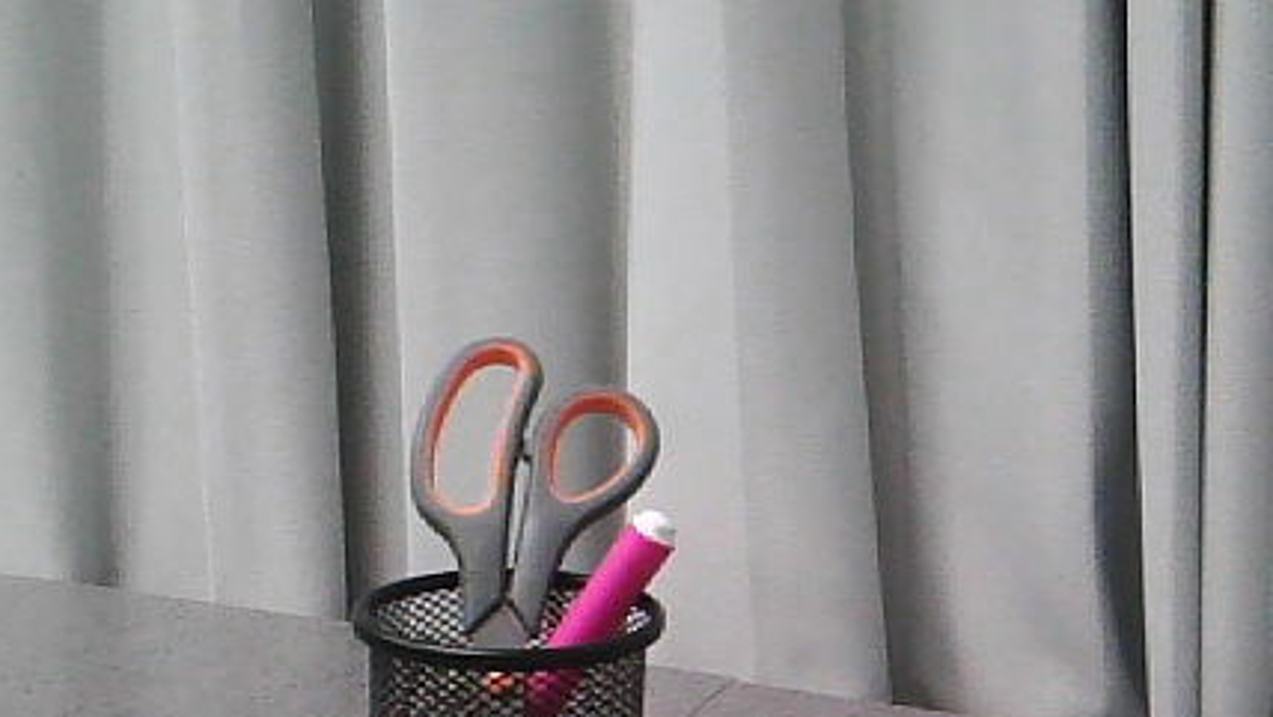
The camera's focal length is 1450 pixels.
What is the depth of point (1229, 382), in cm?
61.0
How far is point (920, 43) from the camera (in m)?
0.65
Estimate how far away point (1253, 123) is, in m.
0.59
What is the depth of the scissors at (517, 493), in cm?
47.6
